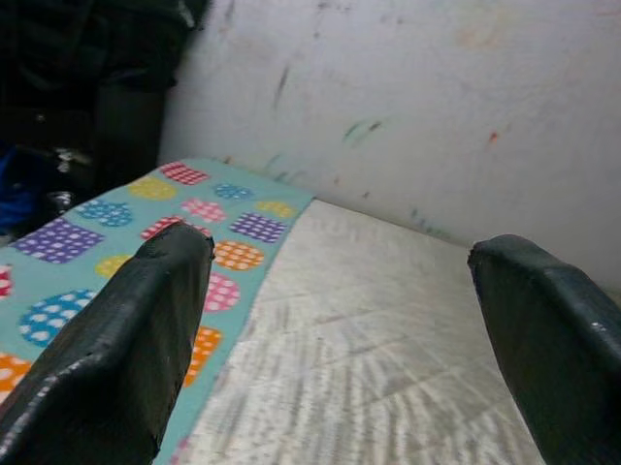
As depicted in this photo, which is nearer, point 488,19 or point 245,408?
point 245,408

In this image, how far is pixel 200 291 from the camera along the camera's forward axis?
0.09 m

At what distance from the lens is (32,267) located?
709mm

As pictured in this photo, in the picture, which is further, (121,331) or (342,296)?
(342,296)

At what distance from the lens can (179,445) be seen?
49.1 centimetres

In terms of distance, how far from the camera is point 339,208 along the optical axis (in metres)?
1.41

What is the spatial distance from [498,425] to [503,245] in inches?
28.13

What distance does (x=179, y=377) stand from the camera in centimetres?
8.3

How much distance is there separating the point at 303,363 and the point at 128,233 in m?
0.50

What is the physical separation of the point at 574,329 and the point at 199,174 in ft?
4.25

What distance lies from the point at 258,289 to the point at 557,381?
31.01 inches

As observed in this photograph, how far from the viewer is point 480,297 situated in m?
0.10

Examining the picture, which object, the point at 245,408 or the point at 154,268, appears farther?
the point at 245,408

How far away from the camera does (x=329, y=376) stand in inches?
26.15

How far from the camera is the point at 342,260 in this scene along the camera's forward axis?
1060 millimetres

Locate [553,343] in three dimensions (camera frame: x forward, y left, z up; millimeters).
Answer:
(70, -43, -20)

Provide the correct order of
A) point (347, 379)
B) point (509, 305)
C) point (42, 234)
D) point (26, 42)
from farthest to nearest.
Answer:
1. point (26, 42)
2. point (42, 234)
3. point (347, 379)
4. point (509, 305)

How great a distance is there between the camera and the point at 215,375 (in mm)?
604

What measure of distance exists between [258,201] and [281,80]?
0.44 m

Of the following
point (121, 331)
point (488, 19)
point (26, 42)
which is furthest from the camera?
point (488, 19)

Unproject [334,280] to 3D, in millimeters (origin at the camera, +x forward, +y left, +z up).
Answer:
(954, -54, -123)

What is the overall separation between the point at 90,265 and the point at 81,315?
2.622ft

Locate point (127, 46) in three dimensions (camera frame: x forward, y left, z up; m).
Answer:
(1.027, 0.480, 0.477)
